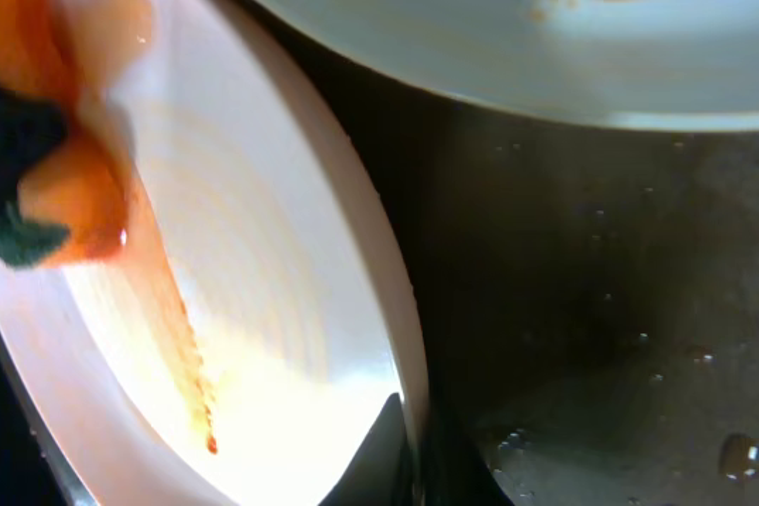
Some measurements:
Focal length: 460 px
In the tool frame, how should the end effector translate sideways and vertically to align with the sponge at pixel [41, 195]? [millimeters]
left 107 mm / up 32 mm
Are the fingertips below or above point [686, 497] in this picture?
above
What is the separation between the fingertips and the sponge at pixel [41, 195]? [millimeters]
roughly 122 mm
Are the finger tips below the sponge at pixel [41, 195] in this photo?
yes
